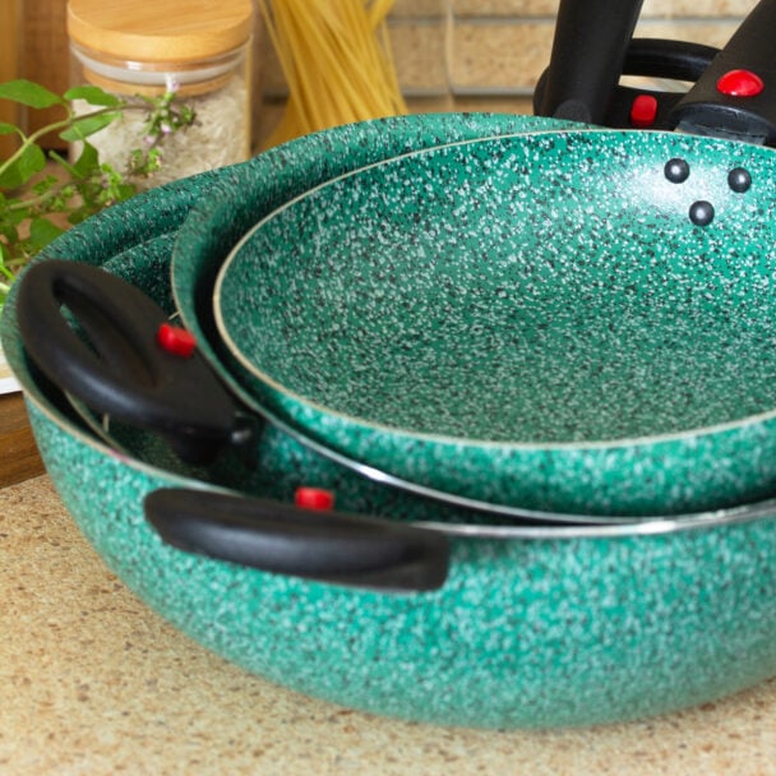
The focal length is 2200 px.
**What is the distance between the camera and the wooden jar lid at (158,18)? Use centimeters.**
The camera is 95.6 cm from the wooden jar lid at (158,18).

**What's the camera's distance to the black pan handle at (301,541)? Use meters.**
The depth is 0.622 m.

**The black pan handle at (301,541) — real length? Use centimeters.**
Looks like 8.7 cm.

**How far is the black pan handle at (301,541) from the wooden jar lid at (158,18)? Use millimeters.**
They're about 381 mm apart.

